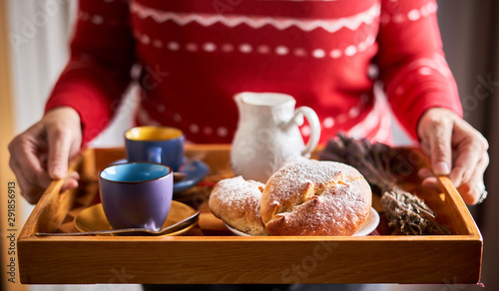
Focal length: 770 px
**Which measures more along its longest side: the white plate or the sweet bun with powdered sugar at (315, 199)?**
white plate

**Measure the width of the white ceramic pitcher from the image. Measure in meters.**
0.101

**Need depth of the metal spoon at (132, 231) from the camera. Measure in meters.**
0.727

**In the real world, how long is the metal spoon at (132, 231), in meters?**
0.155

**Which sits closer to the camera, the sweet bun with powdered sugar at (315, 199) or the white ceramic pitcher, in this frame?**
sweet bun with powdered sugar

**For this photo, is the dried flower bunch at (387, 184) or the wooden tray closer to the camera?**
wooden tray

